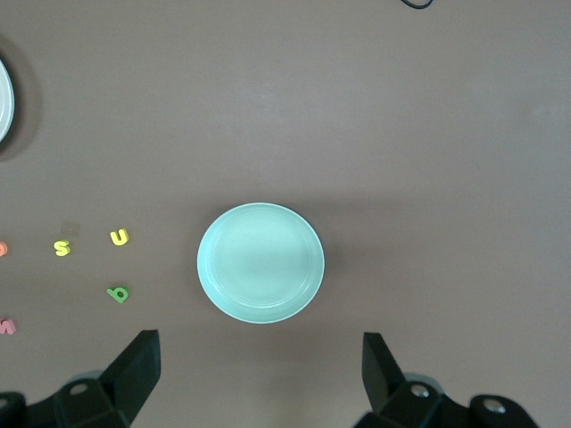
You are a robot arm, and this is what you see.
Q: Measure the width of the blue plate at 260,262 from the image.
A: 20 cm
